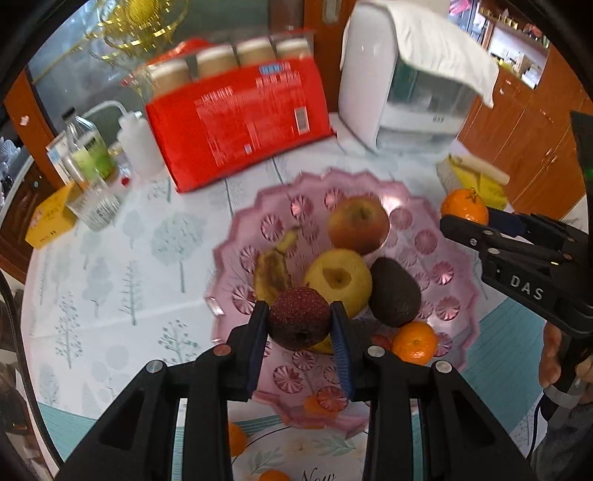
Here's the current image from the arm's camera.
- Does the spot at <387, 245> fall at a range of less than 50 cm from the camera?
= Yes.
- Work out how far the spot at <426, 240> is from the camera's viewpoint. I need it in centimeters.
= 24.3
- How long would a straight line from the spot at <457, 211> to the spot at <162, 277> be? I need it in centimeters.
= 32.5
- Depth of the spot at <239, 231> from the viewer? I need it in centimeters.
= 22.1
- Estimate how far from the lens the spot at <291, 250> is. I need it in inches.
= 9.5
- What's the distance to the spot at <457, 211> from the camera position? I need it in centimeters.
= 14.0
